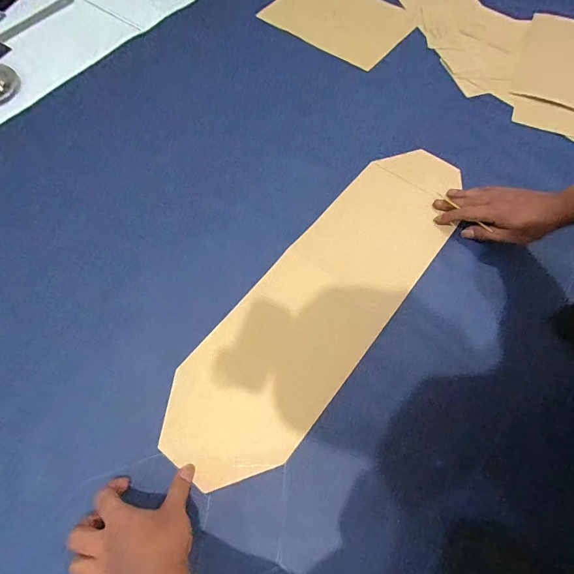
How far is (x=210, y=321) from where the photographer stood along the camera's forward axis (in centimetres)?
93.0

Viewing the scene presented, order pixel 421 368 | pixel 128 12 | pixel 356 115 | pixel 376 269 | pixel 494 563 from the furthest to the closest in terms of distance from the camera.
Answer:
pixel 128 12, pixel 356 115, pixel 376 269, pixel 421 368, pixel 494 563

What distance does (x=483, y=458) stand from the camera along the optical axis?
447 millimetres

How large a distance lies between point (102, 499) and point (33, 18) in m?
0.979

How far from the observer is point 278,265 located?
558 millimetres

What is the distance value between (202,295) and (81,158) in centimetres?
38.7

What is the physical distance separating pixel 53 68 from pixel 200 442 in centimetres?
79.2

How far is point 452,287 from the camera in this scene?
1.825 ft

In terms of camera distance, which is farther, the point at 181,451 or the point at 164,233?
the point at 164,233

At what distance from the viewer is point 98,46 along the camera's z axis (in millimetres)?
799

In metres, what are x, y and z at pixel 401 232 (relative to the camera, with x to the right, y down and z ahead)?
(0.181, -0.086, 0.597)

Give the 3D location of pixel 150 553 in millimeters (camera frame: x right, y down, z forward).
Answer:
(-121, 235, 333)

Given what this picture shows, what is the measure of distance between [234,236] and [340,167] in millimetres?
300

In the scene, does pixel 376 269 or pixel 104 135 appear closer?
pixel 376 269

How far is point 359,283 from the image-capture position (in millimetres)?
553

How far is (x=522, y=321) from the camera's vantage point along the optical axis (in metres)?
0.534

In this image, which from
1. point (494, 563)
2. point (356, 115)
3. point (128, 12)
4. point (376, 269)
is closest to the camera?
point (494, 563)

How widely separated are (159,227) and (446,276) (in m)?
0.623

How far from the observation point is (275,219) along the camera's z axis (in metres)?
0.910

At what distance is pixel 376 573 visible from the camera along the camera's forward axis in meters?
0.399

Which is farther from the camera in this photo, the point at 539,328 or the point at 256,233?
the point at 256,233

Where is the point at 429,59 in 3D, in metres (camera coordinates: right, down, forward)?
(0.293, -0.469, 0.776)

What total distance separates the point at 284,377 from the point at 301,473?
0.115 meters
